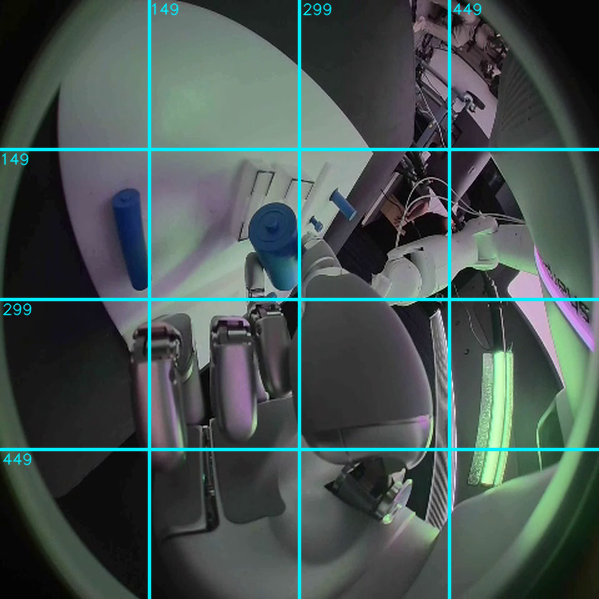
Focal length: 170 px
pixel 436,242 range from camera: 12.1 inches
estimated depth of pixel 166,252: 3.8 inches
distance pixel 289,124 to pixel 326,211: 7.1 inches
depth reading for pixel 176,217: 3.5 inches
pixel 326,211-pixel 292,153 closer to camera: pixel 292,153
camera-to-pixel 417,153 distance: 19.5 inches
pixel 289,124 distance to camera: 4.1 inches
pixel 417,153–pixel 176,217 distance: 33.3 inches
